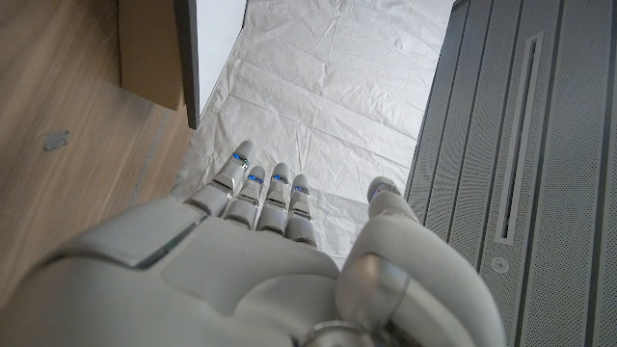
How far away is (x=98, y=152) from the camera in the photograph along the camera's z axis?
0.777ft

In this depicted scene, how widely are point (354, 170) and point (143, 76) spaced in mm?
712

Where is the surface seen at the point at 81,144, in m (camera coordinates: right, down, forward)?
(-0.216, -0.031, 0.207)

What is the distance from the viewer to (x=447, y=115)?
1.748 metres

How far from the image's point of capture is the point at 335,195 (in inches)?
31.53

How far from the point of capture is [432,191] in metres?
1.654

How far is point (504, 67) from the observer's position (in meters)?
1.441

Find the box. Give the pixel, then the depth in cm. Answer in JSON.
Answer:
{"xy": [149, 47], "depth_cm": 20.8}

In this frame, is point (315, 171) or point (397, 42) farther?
point (397, 42)

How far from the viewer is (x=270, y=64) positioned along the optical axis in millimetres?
730

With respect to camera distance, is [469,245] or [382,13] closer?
[382,13]

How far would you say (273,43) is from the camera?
2.410 feet

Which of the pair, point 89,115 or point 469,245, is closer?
point 89,115

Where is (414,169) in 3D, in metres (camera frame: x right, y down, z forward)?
(0.967, -0.077, 1.885)

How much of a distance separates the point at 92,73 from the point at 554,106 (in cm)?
181.6

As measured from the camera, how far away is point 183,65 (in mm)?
208

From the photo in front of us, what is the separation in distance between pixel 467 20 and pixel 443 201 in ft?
5.060

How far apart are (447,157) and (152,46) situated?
1.884 meters
